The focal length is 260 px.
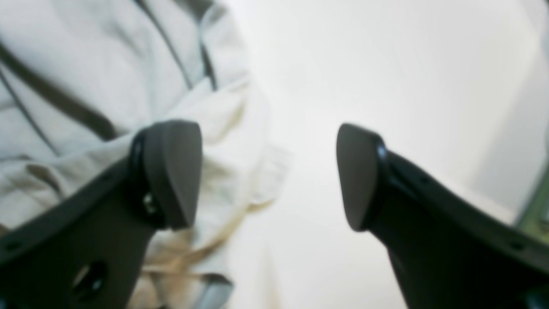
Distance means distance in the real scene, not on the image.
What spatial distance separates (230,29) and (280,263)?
0.662ft

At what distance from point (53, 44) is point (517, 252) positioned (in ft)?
0.780

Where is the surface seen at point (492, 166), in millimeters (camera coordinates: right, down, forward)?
(287, 16, 343)

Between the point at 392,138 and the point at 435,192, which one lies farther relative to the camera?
the point at 392,138

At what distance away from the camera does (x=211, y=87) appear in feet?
0.653

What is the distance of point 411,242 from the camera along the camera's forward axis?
6.9cm

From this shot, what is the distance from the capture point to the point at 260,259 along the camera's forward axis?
223mm

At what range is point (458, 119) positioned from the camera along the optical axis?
12.44 inches

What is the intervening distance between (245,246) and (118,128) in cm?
13.4

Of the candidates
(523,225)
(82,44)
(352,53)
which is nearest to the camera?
(82,44)

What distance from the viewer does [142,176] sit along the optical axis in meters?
0.075

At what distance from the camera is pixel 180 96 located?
0.194m

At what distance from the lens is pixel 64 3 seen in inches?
6.52

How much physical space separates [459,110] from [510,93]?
10.8cm

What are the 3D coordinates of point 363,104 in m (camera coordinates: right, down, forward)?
(0.089, -0.050, 0.261)

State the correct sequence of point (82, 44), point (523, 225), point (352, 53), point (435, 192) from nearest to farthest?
1. point (435, 192)
2. point (82, 44)
3. point (352, 53)
4. point (523, 225)

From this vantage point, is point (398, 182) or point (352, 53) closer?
point (398, 182)

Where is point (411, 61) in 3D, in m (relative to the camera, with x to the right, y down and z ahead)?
(0.149, -0.101, 0.284)

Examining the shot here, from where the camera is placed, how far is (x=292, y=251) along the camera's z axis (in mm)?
235

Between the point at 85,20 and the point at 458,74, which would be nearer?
the point at 85,20

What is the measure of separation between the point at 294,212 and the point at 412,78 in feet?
0.649

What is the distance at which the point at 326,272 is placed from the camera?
0.817ft

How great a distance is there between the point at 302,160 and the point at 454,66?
0.231 metres
